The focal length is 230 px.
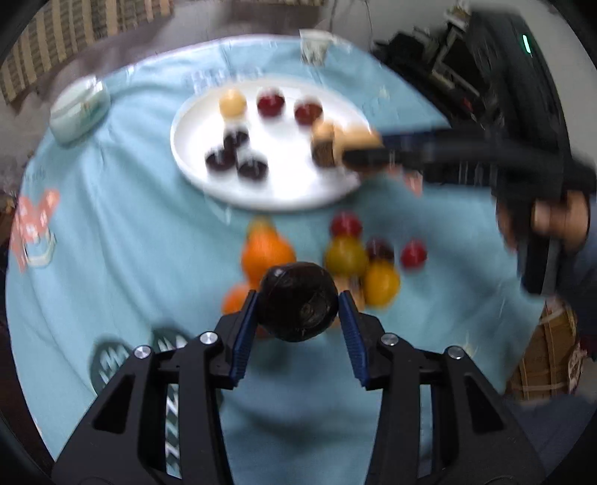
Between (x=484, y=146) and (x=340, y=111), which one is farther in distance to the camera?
(x=340, y=111)

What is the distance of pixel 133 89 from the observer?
0.972ft

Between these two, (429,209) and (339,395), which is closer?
(339,395)

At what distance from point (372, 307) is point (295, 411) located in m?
0.12

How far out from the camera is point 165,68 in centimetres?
34.3

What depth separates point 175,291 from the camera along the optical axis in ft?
0.59

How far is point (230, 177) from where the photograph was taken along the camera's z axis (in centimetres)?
23.4

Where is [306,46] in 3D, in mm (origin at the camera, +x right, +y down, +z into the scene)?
(17, -405, 362)

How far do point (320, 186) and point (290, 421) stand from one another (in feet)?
0.78

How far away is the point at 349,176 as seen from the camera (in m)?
0.25

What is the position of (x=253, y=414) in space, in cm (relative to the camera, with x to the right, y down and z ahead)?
(-3.7, 14.7, 14.5)

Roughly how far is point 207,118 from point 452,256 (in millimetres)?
374

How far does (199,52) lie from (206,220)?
0.49 metres

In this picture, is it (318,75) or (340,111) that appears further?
(318,75)

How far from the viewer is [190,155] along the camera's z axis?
8.96 inches

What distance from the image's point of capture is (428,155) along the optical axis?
0.09 metres

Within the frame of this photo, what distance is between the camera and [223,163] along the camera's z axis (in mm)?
220

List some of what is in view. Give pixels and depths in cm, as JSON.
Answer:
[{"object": "dark round fruit", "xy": [298, 302], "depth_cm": 10.0}]
